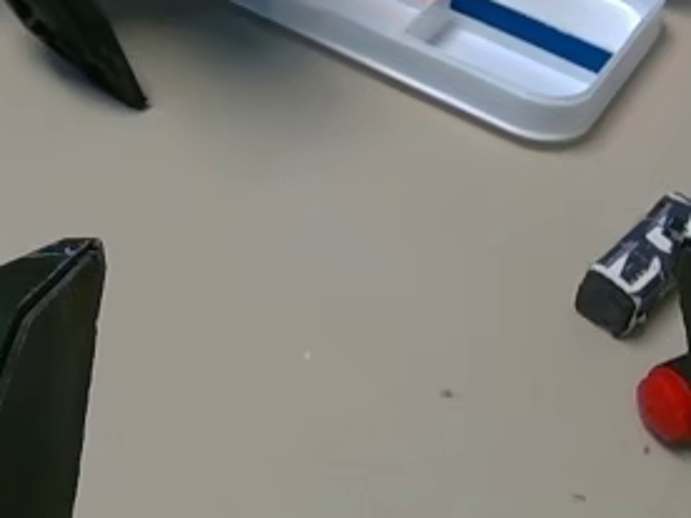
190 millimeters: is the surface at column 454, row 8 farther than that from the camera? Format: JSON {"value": true}
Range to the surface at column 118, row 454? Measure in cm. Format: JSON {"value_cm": 22.5}
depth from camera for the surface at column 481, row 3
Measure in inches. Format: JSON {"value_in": 13.0}
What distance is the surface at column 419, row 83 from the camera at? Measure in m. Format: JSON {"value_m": 0.306}
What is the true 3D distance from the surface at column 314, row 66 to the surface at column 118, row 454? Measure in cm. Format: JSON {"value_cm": 14.5}
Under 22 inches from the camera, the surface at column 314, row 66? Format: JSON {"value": true}
